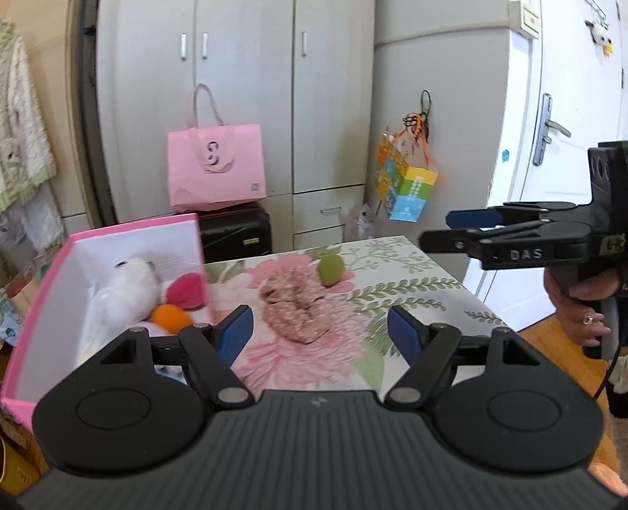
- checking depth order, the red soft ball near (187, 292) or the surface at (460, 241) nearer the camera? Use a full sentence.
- Checking the red soft ball near (187, 292) against the surface at (460, 241), the one with less depth is the surface at (460, 241).
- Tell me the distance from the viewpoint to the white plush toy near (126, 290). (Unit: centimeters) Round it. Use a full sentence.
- From the viewpoint of this photo, the white plush toy near (126, 290) is 28 cm away.
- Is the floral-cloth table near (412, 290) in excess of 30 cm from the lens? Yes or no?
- yes
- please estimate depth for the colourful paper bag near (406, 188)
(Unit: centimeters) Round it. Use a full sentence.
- The colourful paper bag near (406, 188) is at a depth of 86 cm.
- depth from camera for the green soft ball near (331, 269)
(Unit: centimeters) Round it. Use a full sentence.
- Measured from the camera, the green soft ball near (331, 269) is 43 cm away.
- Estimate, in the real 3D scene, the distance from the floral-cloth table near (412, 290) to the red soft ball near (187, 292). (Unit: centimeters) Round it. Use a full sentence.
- The distance separating the floral-cloth table near (412, 290) and the red soft ball near (187, 292) is roughly 33 cm.
